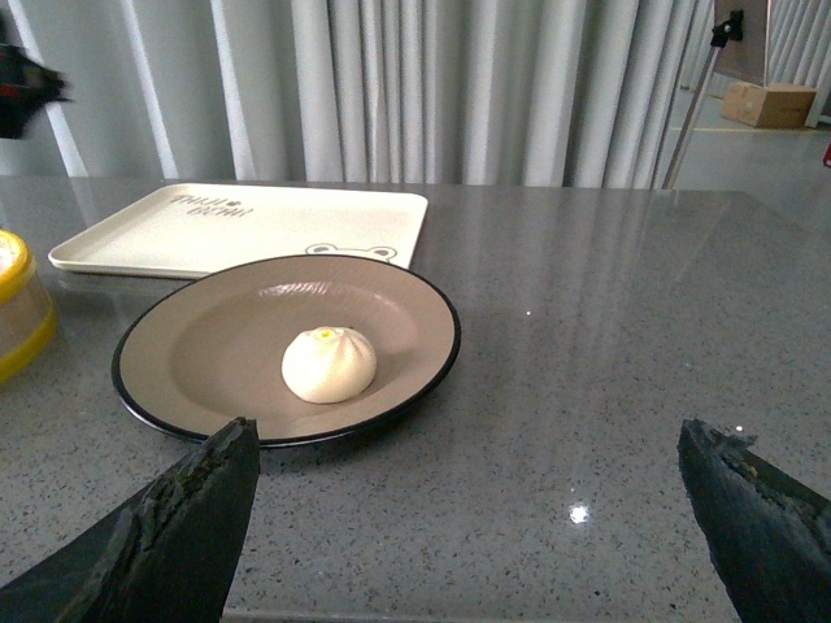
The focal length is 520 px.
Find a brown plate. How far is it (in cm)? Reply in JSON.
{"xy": [198, 362], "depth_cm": 35.2}
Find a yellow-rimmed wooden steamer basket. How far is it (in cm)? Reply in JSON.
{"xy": [27, 312], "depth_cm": 39.0}
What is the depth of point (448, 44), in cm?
70.2
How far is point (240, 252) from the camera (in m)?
0.569
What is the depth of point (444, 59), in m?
0.709
